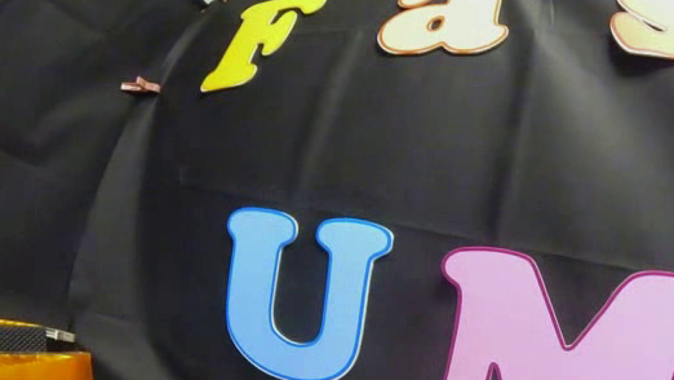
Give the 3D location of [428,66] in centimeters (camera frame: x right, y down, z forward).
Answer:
(13.3, -22.6, 62.4)

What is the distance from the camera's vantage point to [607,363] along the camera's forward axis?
1.247ft

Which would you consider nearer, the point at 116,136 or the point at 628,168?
the point at 628,168

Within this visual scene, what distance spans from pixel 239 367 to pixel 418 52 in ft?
2.273

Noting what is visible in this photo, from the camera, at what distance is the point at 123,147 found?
700mm

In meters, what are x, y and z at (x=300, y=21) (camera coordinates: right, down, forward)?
(-0.098, -0.399, 0.804)

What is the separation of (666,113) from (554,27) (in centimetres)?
22.7

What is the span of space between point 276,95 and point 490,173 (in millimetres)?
446

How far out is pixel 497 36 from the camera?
57.2 centimetres

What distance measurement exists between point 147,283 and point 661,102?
2.864ft

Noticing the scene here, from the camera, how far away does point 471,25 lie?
1.979ft

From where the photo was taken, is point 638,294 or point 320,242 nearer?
point 638,294

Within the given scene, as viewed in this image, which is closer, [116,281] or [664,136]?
[664,136]

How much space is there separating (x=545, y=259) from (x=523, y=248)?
3.3 cm

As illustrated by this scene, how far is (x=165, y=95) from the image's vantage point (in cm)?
73.3

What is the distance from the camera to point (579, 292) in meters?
0.425

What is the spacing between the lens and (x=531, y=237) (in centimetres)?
47.6

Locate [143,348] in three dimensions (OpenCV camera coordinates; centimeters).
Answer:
(-38.5, 30.5, 66.7)

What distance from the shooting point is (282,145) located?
0.757m

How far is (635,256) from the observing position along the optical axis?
15.54 inches

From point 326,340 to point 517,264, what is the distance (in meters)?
0.330
